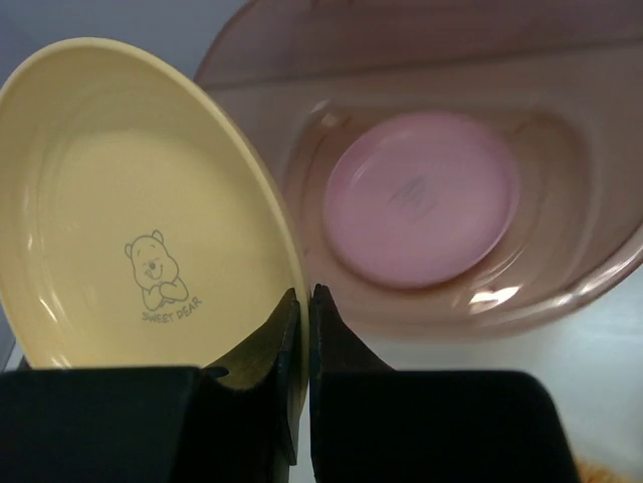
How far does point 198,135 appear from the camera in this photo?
0.518 feet

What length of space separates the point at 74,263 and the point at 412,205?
0.32 metres

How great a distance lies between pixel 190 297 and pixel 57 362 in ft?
0.33

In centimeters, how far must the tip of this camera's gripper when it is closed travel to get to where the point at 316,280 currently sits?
30.7

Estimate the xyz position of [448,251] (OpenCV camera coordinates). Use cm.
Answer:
(12.4, 0.6, 39.3)

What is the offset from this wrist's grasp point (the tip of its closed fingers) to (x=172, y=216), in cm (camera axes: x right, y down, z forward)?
(-6.3, -3.2, 2.9)

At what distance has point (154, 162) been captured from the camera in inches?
6.91

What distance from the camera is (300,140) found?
1.770 feet

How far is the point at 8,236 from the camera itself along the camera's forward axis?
0.692 ft

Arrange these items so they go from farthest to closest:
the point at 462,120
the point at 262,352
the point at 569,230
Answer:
1. the point at 462,120
2. the point at 569,230
3. the point at 262,352

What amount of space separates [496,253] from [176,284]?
317 mm

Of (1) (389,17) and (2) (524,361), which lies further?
(1) (389,17)

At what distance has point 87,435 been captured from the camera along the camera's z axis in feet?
0.10

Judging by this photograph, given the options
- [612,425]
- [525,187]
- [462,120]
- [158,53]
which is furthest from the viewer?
[158,53]

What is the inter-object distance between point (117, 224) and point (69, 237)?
1.49 inches

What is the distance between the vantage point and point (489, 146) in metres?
0.43

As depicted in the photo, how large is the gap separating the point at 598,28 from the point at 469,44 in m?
0.12

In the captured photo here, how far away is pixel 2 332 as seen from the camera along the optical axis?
626 millimetres

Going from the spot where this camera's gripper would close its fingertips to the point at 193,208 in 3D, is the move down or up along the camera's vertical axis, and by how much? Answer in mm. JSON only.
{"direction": "up", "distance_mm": 35}

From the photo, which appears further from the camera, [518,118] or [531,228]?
[518,118]

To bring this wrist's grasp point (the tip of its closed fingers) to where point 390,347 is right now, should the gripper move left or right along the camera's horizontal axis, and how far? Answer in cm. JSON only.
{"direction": "right", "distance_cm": 7.2}

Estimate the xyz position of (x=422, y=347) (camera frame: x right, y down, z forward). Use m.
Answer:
(0.097, 0.101, 0.388)

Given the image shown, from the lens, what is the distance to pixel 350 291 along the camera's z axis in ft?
1.44

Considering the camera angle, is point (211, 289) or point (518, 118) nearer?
point (211, 289)

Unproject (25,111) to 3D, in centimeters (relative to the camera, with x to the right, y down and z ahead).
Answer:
(-13.3, -6.0, 17.6)

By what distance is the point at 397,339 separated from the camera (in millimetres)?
399

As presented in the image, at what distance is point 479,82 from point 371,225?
206mm
